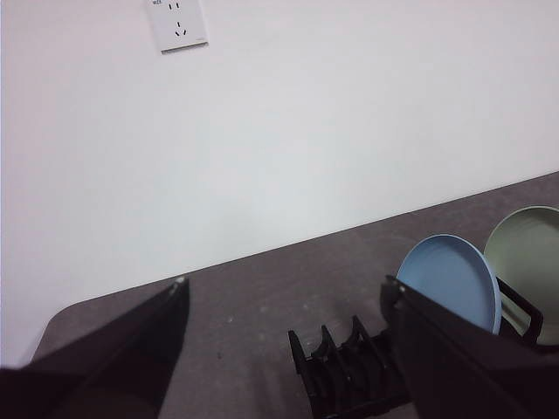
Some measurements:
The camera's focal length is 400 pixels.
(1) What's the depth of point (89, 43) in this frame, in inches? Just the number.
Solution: 27.8
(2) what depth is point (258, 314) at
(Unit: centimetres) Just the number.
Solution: 74.9
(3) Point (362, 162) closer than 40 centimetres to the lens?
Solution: No.
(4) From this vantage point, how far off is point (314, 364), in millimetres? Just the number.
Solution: 592
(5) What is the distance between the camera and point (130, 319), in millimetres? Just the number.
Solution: 100
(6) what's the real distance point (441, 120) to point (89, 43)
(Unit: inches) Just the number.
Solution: 29.4
